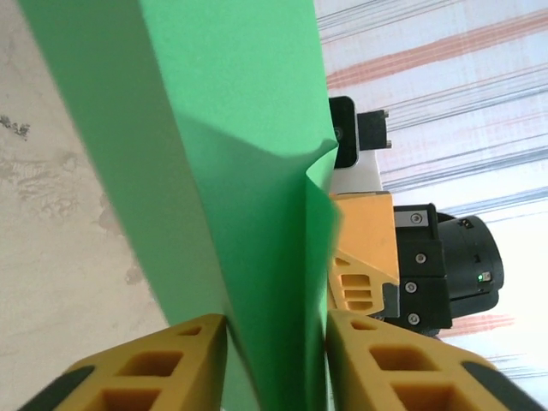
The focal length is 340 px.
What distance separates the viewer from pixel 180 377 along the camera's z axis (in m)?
0.061

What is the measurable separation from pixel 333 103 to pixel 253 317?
0.147 meters

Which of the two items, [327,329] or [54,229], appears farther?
[54,229]

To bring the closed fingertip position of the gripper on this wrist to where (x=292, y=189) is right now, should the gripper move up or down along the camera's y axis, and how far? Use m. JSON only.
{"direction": "up", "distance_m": 0.038}

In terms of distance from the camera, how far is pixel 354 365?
63 mm

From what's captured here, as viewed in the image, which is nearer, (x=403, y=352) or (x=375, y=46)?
(x=403, y=352)

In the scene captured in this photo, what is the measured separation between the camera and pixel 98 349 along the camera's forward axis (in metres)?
0.363

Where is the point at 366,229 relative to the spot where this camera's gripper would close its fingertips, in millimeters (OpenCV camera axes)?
(33, -25, 22)

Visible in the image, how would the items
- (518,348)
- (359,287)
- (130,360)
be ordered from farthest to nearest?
(518,348), (359,287), (130,360)

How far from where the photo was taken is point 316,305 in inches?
3.28

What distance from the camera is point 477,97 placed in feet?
1.936

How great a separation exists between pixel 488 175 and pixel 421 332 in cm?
56.5

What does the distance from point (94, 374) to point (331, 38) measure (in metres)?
0.670

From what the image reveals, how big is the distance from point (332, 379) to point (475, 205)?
655mm

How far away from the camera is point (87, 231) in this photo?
388 millimetres

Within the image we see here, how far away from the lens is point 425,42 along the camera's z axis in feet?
1.946

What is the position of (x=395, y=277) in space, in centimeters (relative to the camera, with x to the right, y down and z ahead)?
(4.4, 2.6, 11.6)

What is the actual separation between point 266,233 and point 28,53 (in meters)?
0.419

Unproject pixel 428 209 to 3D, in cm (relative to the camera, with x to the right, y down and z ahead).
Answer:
(8.9, 0.3, 18.7)

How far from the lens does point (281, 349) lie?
3.38 inches

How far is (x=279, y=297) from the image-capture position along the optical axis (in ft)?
0.278

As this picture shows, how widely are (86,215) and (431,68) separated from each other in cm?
60.5

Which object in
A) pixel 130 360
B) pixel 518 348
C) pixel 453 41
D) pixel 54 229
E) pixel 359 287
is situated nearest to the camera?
pixel 130 360

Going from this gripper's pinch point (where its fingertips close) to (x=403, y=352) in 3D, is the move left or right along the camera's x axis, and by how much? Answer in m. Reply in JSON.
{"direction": "right", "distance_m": 0.027}

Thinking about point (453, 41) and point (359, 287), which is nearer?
point (359, 287)

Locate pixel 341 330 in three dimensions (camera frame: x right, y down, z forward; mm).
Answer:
(16, 29, 77)

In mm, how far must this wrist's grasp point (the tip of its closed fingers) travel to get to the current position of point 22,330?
303
